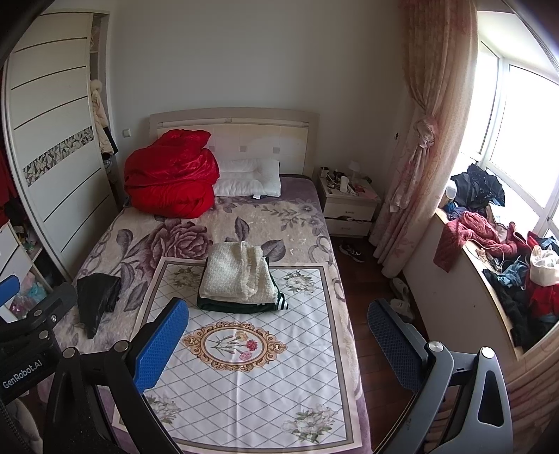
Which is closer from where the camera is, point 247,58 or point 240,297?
point 240,297

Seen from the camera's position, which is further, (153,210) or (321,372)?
(153,210)

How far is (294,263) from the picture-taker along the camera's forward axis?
107.5 centimetres

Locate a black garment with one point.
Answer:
[98,292]

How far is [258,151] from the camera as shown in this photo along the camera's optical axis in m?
1.680

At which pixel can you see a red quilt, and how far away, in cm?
[171, 174], 116.1 cm

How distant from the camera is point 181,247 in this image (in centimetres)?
109.0

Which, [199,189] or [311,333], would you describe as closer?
[311,333]

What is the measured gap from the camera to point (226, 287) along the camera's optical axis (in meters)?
0.779

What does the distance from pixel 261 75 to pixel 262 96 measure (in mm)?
178

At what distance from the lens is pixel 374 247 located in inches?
73.20

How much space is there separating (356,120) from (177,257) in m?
1.690

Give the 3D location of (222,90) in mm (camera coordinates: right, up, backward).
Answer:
(-446, 1063, -1416)

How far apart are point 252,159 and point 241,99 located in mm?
505

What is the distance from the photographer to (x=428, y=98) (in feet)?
2.974

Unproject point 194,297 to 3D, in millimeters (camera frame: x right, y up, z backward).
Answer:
(-372, -301, -864)

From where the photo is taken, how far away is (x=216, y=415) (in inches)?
19.08

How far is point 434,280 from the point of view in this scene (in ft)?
3.829

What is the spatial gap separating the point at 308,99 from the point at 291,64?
0.324 metres
